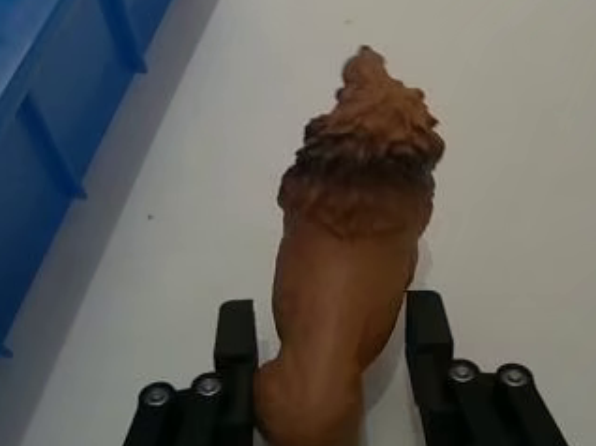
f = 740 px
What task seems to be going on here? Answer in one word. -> Grasping
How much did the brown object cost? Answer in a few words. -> Can't tell from the photo.
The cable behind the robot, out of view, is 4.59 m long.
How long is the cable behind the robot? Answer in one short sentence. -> The cable is 4.59 m long.
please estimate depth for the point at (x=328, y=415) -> 15.1 cm.
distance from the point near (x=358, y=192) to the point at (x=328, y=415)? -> 4.6 cm.
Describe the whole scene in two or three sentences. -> A brown, smooth-bodied object with a darker, rough-textured band and a lighter pointed tip lies on a pale surface. Two black gripper fingers reach in from the bottom, one on either side of its lower part. Part of a blue plastic item, possibly a bin, is visible at the upper left.
